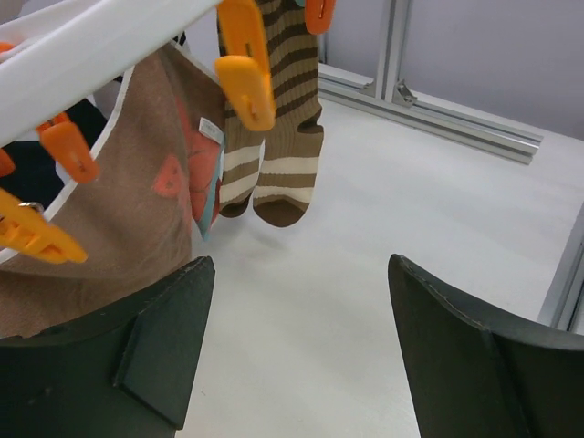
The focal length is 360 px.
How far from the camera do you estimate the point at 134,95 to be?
0.996 feet

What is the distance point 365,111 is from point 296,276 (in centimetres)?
43.6

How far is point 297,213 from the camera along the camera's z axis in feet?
1.595

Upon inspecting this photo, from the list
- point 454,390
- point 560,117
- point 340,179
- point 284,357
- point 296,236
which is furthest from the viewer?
point 560,117

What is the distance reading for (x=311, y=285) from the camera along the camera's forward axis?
497 mm

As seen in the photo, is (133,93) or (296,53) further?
(296,53)

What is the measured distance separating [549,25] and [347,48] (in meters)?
0.443

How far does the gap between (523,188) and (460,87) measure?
1.063 ft

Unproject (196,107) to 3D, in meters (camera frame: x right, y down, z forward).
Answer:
(-0.102, -0.115, 0.362)

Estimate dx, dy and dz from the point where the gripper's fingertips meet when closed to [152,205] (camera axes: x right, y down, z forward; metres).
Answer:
(-0.127, -0.031, 0.161)

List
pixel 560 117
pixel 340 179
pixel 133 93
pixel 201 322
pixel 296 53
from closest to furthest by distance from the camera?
pixel 201 322 < pixel 133 93 < pixel 296 53 < pixel 340 179 < pixel 560 117

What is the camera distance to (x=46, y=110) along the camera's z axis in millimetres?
103

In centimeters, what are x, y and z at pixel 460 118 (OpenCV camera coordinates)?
(31.9, -19.7, 68.9)

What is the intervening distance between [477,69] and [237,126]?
24.54 inches

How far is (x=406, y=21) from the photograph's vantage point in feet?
2.051

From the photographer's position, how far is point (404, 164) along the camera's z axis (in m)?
0.653

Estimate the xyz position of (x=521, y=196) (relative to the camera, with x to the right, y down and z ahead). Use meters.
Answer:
(0.373, -0.038, 0.585)

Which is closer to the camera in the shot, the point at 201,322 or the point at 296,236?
the point at 201,322

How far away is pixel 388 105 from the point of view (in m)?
0.740

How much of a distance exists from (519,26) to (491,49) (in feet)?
0.199

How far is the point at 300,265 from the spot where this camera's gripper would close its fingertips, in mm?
374

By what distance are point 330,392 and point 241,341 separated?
12.5 cm

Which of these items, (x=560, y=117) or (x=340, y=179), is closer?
(x=340, y=179)

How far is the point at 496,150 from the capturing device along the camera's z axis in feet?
2.141

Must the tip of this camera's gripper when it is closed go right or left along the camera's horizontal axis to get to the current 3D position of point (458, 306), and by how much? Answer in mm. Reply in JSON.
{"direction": "right", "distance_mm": 40}

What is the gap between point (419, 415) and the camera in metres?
0.111

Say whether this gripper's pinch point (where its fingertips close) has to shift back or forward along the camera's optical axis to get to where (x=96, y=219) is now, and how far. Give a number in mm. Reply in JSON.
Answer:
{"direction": "forward", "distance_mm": 109}
